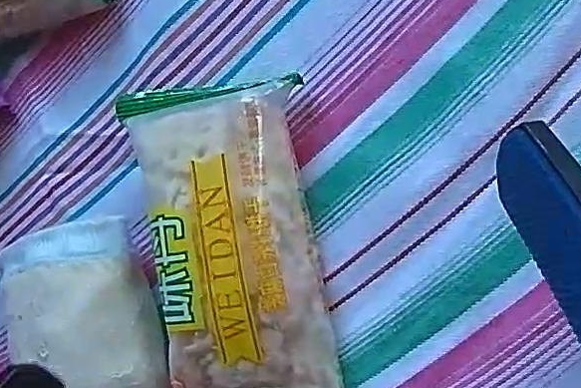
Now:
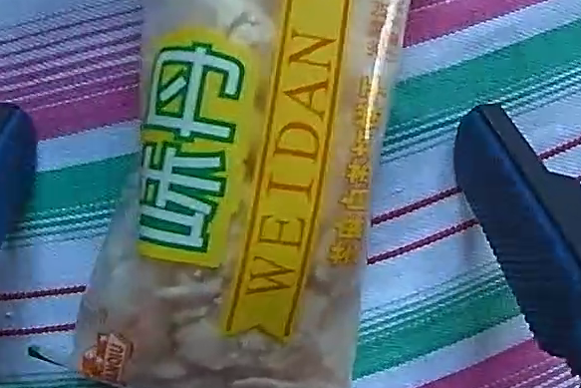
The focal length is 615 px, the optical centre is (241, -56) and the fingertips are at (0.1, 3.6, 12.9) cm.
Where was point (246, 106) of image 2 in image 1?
[189, 240]
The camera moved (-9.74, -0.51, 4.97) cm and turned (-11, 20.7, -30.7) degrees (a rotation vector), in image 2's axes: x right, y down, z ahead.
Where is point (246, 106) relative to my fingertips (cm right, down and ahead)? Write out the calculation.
In image 1: (189, 240)
Lens distortion: large, but it mostly cancels out here
With the camera's turn undone = (189, 240) rotated by (11, -20.7, 30.7) degrees = (-162, 8)
Disparity in x = -162 - 246 = -408 px
Pixels from centre = -162 - 241 = -403 px
Depth = (focal length * move right - pixels from centre * move ahead) / disparity = (615 * (-9.74) - (-403) * 4.97) / (-408) = (-5990.1 - (-2002.91)) / (-408) = -3987.19 / (-408) = 9.8 cm
Right of the camera = (x - centre x) * depth / focal length = (246 - 241) * 9.8 / 615 = 0.1 cm
Down from the camera = (y - centre y) * depth / focal length = (106 - (-56)) * 9.8 / 615 = 2.6 cm
Offset = (right, down, depth) - fingertips = (0.1, 2.6, 9.8) - (0.1, 3.6, 12.9) = (0.0, -1.0, -3.1) cm
Between the fingers? maybe
